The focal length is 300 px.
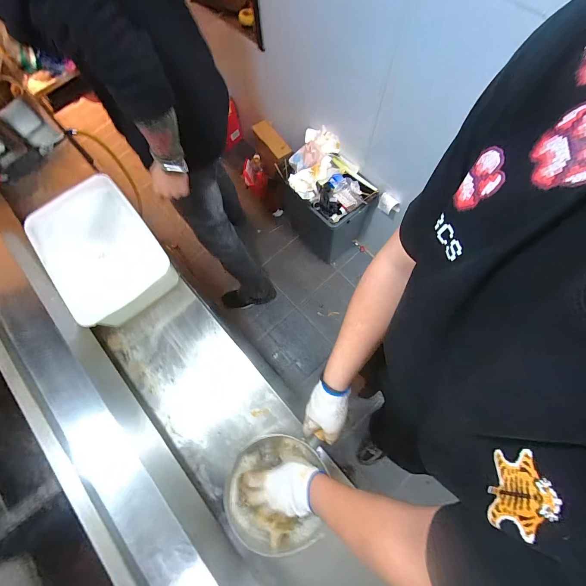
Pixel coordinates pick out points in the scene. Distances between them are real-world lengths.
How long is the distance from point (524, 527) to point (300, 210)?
1384mm

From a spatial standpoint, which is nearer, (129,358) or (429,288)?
(429,288)

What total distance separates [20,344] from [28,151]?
711 mm

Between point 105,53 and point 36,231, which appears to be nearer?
point 105,53

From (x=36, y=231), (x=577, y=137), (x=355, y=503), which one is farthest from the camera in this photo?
(x=36, y=231)

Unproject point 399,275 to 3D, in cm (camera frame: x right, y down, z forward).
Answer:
(15.0, -2.5, 42.0)

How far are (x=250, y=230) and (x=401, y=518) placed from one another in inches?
56.46

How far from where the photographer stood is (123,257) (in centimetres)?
71.1

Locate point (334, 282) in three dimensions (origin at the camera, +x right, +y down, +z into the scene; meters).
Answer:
(0.211, -0.056, 1.531)

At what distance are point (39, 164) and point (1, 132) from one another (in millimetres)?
183

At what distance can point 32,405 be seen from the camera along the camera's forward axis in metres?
0.49

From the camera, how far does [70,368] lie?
559 millimetres

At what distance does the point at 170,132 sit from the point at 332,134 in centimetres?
75.6

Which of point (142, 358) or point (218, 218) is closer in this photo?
point (142, 358)

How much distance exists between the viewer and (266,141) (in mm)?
1361

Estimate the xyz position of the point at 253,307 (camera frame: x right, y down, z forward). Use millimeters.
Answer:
(-201, 70, 1505)

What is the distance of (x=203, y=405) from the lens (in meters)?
0.70

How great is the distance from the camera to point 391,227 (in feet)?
4.09

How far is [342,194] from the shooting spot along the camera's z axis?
120.0 centimetres

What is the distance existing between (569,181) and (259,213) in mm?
1501

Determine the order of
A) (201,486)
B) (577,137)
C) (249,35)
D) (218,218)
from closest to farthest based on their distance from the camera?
(577,137)
(201,486)
(218,218)
(249,35)

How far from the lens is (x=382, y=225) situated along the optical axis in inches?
51.37

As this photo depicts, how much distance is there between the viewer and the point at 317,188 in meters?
1.19
